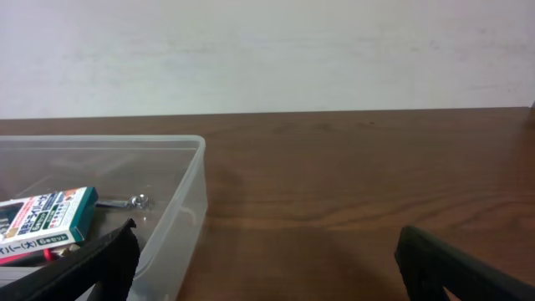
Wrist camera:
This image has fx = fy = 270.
depth from camera for the container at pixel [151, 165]
In inches, please. Tell me briefly.
Close to 13.0 inches.

Right or left: which way to slide the gripper toward the container? Tell me briefly.
Confirmed: left.

